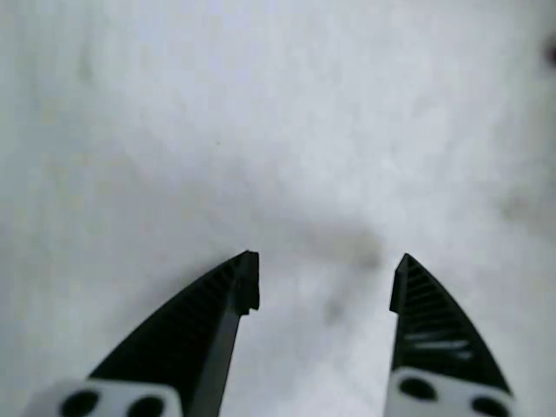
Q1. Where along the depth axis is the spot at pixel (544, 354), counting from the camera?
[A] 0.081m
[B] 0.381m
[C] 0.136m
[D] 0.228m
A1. [C] 0.136m

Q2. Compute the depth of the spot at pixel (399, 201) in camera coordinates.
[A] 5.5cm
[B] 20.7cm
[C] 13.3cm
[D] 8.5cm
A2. [C] 13.3cm

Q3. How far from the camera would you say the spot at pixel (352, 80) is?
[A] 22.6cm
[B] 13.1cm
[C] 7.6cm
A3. [B] 13.1cm

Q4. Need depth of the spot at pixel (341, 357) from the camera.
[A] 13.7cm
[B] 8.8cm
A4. [A] 13.7cm

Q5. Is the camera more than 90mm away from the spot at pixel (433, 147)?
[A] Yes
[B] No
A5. [A] Yes

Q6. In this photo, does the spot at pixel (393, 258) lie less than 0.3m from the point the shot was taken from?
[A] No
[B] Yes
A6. [B] Yes

